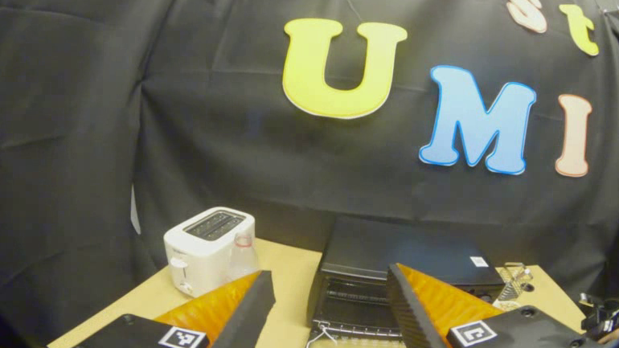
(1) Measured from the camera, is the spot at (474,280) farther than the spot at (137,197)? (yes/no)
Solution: no
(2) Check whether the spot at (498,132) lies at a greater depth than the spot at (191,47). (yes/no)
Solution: no
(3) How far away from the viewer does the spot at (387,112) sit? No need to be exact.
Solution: about 652 millimeters
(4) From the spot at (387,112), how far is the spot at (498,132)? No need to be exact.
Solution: about 349 millimeters
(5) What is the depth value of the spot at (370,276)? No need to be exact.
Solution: about 372 millimeters
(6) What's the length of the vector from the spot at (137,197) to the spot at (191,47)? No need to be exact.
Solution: about 660 millimeters
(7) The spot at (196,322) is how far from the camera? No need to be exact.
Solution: about 86 millimeters
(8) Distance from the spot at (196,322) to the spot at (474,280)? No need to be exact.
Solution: about 442 millimeters
